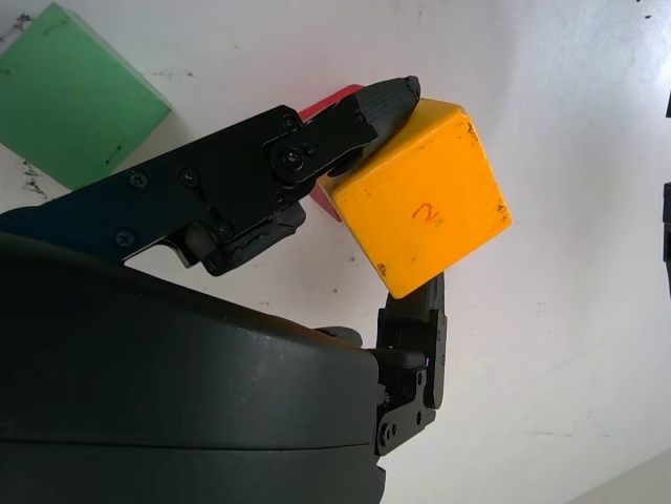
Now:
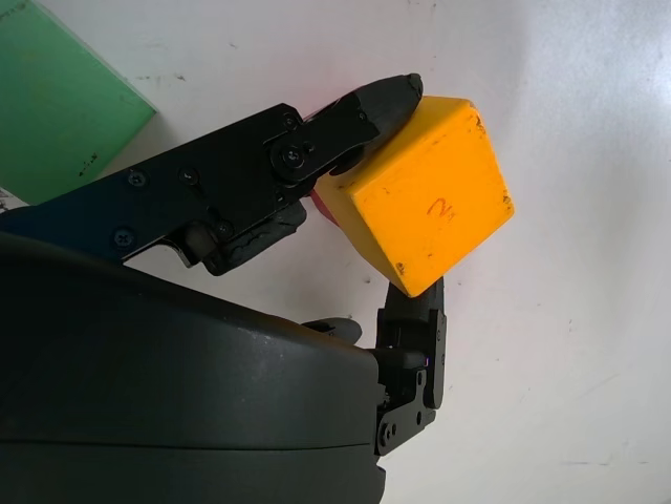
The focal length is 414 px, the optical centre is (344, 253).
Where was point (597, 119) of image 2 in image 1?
[571, 118]
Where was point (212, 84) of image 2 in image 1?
[217, 80]
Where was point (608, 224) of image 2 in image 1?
[579, 215]
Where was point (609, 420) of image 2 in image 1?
[575, 395]
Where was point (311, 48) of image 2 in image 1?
[307, 49]
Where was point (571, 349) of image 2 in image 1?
[541, 328]
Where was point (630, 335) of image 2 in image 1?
[597, 318]
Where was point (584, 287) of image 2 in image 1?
[555, 272]
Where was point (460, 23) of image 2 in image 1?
[445, 28]
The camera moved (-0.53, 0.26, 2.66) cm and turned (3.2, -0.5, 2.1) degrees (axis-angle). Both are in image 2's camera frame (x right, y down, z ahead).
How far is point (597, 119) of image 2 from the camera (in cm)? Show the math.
Same point in image 1: (571, 118)
Lens distortion: small
With the camera's turn undone = (571, 118) rotated by (-3.2, 0.5, -2.1) degrees = (567, 134)
Parallax in x = 567 - 597 = -30 px
Pixels from centre = 567 - 344 = 223 px
Depth = (focal length × move right - pixels from centre × move ahead) / parallax = (414 × (-0.53) - 223 × 2.66) / (-30) = (-219.42 - 593.18) / (-30) = -812.6 / (-30) = 27.1 cm
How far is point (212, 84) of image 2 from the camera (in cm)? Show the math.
Same point in image 1: (217, 80)
Lens distortion: small
With the camera's turn undone = (217, 80) rotated by (-3.2, 0.5, -2.1) degrees = (218, 112)
Parallax in y = 112 - 84 = 28 px
Pixels from centre = 112 - 253 = -141 px
Depth = (focal length × move down - pixels from centre × move ahead) / parallax = (414 × 0.26 - (-141) × 2.66) / 28 = (107.64 - (-375.06)) / 28 = 482.7 / 28 = 17.2 cm
